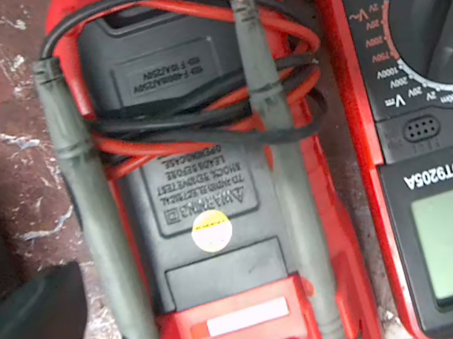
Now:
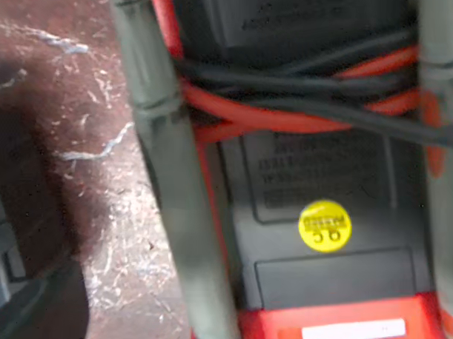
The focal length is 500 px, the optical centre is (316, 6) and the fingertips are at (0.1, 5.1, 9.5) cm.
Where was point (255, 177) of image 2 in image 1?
[156, 201]
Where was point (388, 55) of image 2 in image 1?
[232, 92]
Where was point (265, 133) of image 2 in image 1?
[157, 164]
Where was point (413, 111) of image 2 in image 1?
[254, 127]
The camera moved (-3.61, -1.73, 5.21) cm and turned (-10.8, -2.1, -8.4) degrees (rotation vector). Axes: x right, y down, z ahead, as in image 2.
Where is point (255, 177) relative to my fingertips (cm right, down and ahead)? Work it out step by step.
Same point in image 1: (156, 201)
Lens distortion: small
With the camera's turn undone = (156, 201) rotated by (10.8, 2.1, 8.4) degrees = (165, 75)
Parallax in y = 75 − 177 = -102 px
Pixels from centre = 75 − 6 = 69 px
Depth = (focal length × move down − pixels from centre × move ahead) ÷ parallax = (500 × (-1.73) − 69 × 5.21) ÷ (-102) = (-865 − 359.49) ÷ (-102) = -1224.49 ÷ (-102) = 12.0 cm
Right of the camera ≈ -1.5 cm
Down from the camera ≈ 3.8 cm
From the fingertips = (right, down, depth) − fingertips = (-1.5, 3.8, 12.0) − (0.1, 5.1, 9.5) = (-1.6, -1.3, 2.5) cm
Between the fingers? no
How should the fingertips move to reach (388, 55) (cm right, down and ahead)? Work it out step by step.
Same point in image 1: (232, 92)
Lens distortion: small
With the camera's turn undone = (232, 92) rotated by (10.8, 2.1, 8.4) degrees = (247, -15)
Parallax in x = 247 − 388 = -141 px
Pixels from centre = 247 − 316 = -69 px
Depth = (focal length × move right − pixels from centre × move ahead) ÷ parallax = (500 × (-3.61) − (-69) × 5.21) ÷ (-141) = (-1805 − (-359.49)) ÷ (-141) = -1445.51 ÷ (-141) = 10.3 cm
Right of the camera = (x − centre x) × depth ÷ focal length = (388 − 316) × 10.3 ÷ 500 = 1.5 cm
Down from the camera = (y − centre y) × depth ÷ focal length = (55 − 6) × 10.3 ÷ 500 = 1.0 cm
From the fingertips = (right, down, depth) − fingertips = (1.5, 1.0, 10.3) − (0.1, 5.1, 9.5) = (1.4, -4.1, 0.8) cm
Between the fingers? no
